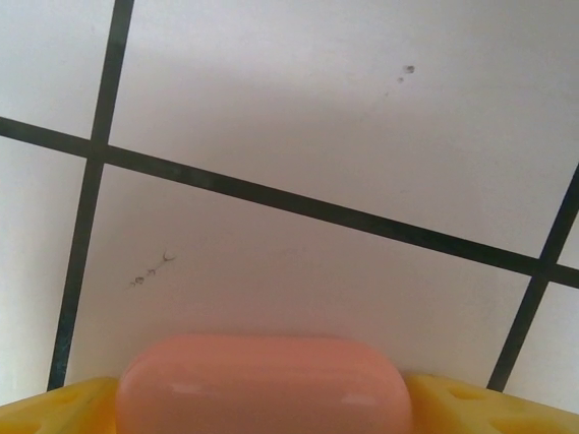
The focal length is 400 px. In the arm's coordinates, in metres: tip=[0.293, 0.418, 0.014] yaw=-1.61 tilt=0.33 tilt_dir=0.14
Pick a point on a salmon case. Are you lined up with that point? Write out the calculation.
Salmon case: pixel (264, 417)
Where the gripper would land: (262, 396)
Offset right in the picture: about 0.002 m
Offset up in the picture: about 0.006 m (measured in the arm's xy plane; from this camera angle, the point appears below the landing spot)
Picture right, in the arm's axes = (cos(yaw), sin(yaw)) = (cos(-1.61), sin(-1.61)) = (-0.039, -0.999)
Picture up, in the arm's axes = (-sin(yaw), cos(yaw)) = (0.999, -0.039)
Move = offset right * picture right + offset up * picture up = 0.002 * (-0.039, -0.999) + 0.006 * (0.999, -0.039) = (0.006, -0.002) m
Goal = tip + move = (0.293, 0.418) + (0.006, -0.002) = (0.299, 0.416) m
Distance to move = sqrt(0.006^2 + (-0.002)^2) = 0.006 m
Lined up (within 0.02 m)? 0.006 < 0.02, so yes
